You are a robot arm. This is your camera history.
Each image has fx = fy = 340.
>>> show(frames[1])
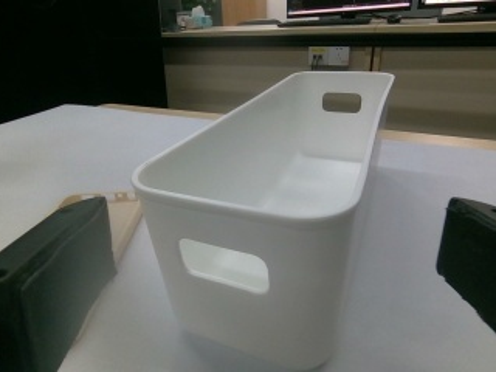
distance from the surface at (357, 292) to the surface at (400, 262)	4.5cm
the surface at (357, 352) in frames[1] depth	17.8cm
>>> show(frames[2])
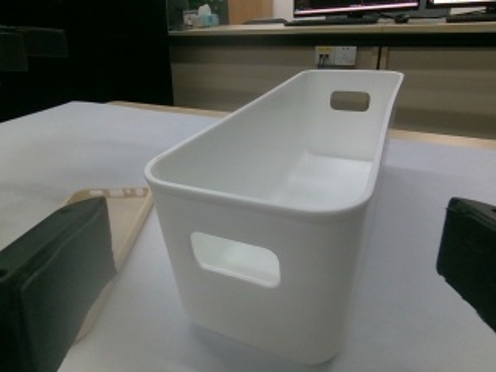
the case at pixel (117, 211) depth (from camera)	30.5cm
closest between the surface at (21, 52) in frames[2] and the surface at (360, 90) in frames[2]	the surface at (21, 52) in frames[2]
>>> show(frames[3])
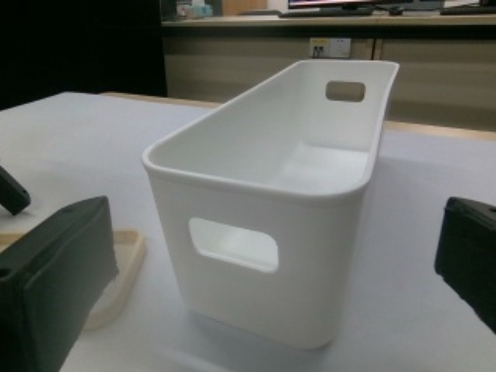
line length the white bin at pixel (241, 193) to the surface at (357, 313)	11.7cm
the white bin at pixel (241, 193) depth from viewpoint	12.6cm
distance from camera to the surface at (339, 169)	34.3cm
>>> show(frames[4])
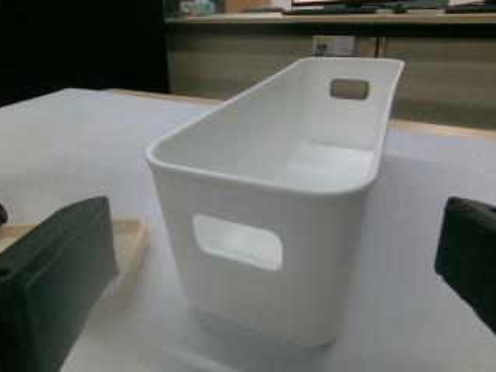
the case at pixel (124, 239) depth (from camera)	24.9cm
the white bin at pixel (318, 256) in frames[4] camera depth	13.0cm
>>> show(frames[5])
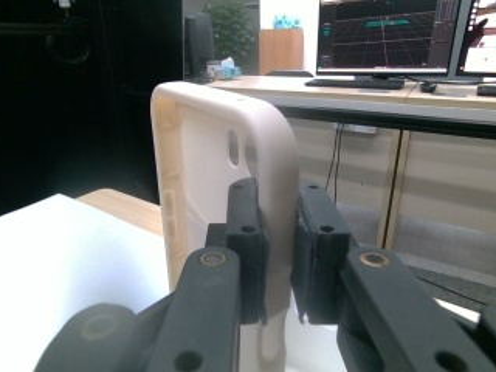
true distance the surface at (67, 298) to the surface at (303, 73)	188.4cm
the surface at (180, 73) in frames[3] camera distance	180.5cm
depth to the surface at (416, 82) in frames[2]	136.8cm
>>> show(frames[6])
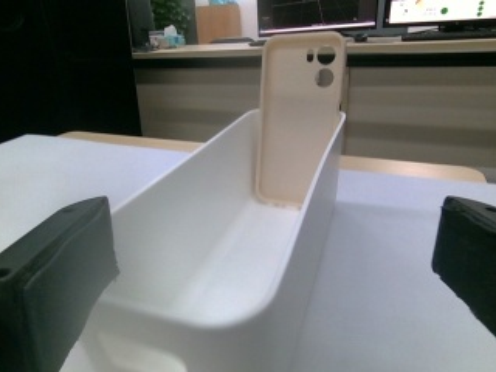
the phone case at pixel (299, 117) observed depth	33.9cm
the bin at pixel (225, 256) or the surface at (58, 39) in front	the bin at pixel (225, 256)
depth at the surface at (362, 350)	20.7cm
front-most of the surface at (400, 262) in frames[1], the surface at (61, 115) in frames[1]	the surface at (400, 262) in frames[1]
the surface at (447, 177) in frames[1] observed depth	33.6cm
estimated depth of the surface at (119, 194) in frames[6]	41.1cm
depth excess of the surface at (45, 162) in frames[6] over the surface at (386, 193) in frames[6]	15.0cm
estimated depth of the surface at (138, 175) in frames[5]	171.5cm
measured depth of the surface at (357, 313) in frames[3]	19.4cm
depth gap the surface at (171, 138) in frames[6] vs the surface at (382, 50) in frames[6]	84.0cm
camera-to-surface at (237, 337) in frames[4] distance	17.5cm
